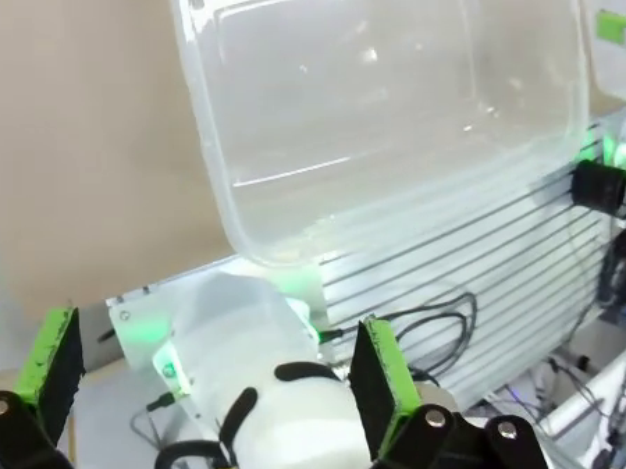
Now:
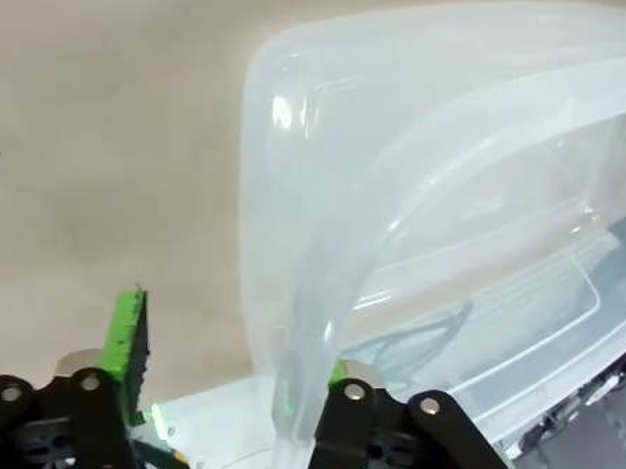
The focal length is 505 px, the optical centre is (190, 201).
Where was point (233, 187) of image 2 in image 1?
[182, 77]
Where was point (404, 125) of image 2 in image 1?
[274, 34]
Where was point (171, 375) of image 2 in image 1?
[170, 244]
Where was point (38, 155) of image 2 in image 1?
[77, 57]
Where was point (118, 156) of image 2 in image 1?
[118, 58]
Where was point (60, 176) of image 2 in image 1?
[88, 70]
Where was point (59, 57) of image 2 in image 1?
[87, 7]
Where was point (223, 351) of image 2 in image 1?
[204, 220]
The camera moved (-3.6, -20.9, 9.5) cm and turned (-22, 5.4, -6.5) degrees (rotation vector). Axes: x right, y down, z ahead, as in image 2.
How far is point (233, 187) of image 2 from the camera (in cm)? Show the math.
Match in image 1: (182, 77)
Lens distortion: small
With the camera's turn undone = (182, 77) rotated by (22, -5.4, 6.5) degrees = (157, -167)
Parallax in y = -167 - 187 = -354 px
Pixels from centre = -167 - 201 = -368 px
Depth = (focal length * move down - pixels from centre * move ahead) / parallax = (505 * (-20.9) - (-368) * 9.5) / (-354) = (-10554.5 - (-3496)) / (-354) = -7058.5 / (-354) = 19.9 cm
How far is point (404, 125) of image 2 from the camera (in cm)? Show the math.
Match in image 1: (274, 34)
Lens distortion: too large to triangulate
Depth by eye ≈ 19.3 cm
